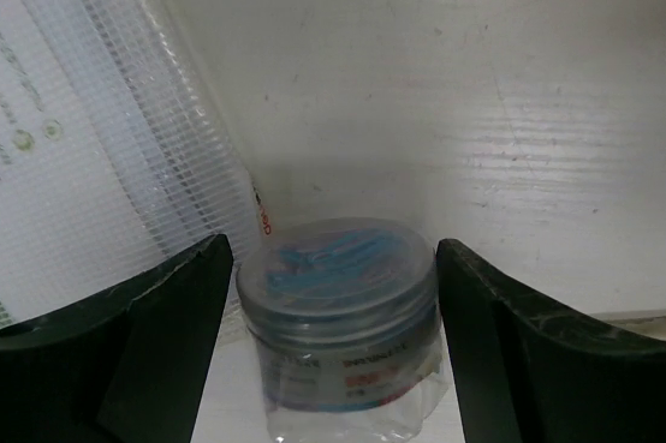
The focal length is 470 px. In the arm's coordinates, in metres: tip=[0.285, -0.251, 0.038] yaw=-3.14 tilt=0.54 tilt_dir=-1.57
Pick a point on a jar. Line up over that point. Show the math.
Jar: at (339, 292)
Going straight down, the gripper lands at: (331, 247)
Error right in the picture ≈ 0.004 m
Error up in the picture ≈ 0.001 m
Picture right, in the arm's axes = (cos(yaw), sin(yaw)) = (cos(-3.14), sin(-3.14)) = (-1.000, -0.002)
Picture up, in the arm's axes = (-sin(yaw), cos(yaw)) = (0.002, -1.000)
Move = error right × picture right + error up × picture up = 0.004 × (-1.000, -0.002) + 0.001 × (0.002, -1.000) = (-0.004, -0.001) m
Goal = tip + move = (0.285, -0.251) + (-0.004, -0.001) = (0.281, -0.252) m
Length of the move = √((-0.004)² + (-0.001)²) = 0.004 m
Lined up before the move (within 0.02 m)? 0.004 < 0.02, so yes
